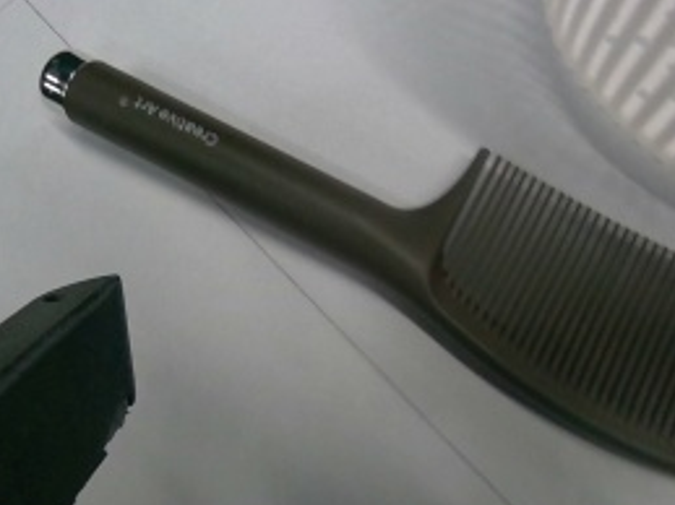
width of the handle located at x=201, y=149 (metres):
0.016
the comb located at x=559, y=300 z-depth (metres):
0.138
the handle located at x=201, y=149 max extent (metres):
0.108
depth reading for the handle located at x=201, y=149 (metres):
0.143
